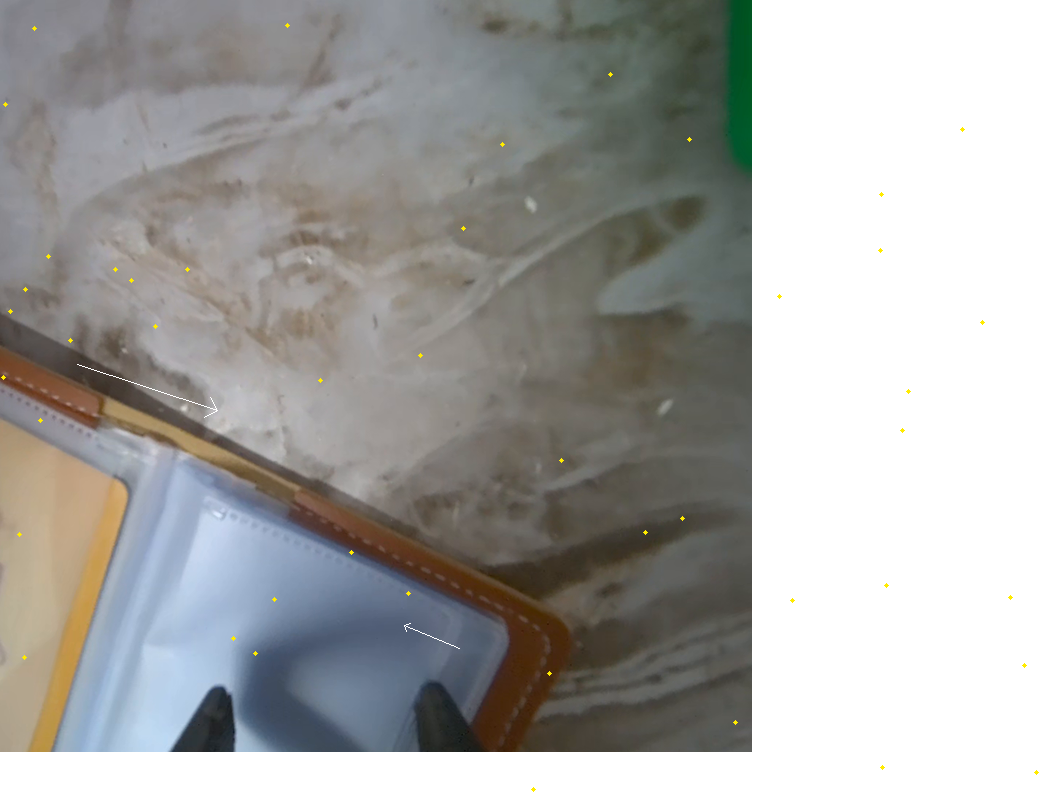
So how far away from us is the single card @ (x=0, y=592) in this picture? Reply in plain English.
It's roughly 0.108m from the lens.
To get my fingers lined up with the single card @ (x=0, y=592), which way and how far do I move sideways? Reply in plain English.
Just about 0.070m to the left.
